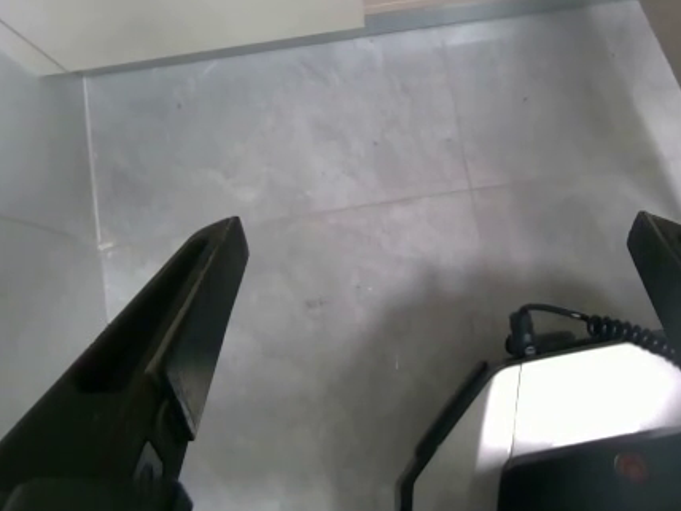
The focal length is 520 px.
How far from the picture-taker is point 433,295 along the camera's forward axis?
2.441 ft

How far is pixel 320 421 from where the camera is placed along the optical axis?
2.430 feet

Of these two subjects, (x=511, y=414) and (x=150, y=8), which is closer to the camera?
(x=511, y=414)

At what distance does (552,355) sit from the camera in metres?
0.472

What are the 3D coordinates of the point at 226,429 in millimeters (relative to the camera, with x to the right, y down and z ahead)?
(-159, 245, 750)

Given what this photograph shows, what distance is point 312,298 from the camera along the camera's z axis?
0.761 metres

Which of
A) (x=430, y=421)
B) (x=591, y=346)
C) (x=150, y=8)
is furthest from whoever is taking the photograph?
(x=430, y=421)

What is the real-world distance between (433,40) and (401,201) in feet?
0.865

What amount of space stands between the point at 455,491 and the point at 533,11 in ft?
2.320

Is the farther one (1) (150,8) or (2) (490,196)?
(2) (490,196)

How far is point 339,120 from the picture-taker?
0.793m

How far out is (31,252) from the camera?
2.147 feet

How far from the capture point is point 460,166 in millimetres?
769

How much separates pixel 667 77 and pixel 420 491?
0.726 m

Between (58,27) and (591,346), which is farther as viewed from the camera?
(58,27)

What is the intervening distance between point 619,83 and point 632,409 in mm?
539

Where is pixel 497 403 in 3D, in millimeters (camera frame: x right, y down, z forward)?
(149, 142, 479)

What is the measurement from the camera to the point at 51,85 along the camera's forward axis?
735 mm

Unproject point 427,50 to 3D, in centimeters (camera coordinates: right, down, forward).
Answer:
(13.5, -32.0, 79.6)

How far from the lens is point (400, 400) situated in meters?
0.733

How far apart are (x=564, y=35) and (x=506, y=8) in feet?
0.351

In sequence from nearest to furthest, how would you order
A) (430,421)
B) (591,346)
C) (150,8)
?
(591,346)
(150,8)
(430,421)

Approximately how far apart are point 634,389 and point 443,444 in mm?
192
